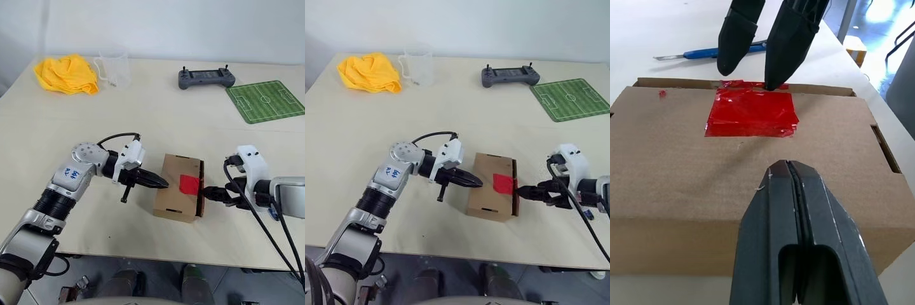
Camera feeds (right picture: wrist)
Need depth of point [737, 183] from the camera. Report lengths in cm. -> 10.2 centimeters.
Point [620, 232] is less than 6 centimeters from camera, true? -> No.
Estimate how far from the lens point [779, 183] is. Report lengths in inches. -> 3.0 inches.
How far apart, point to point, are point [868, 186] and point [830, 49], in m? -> 0.281 meters.
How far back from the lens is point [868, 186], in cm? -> 10.4 centimeters.
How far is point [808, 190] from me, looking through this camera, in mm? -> 71 millimeters.
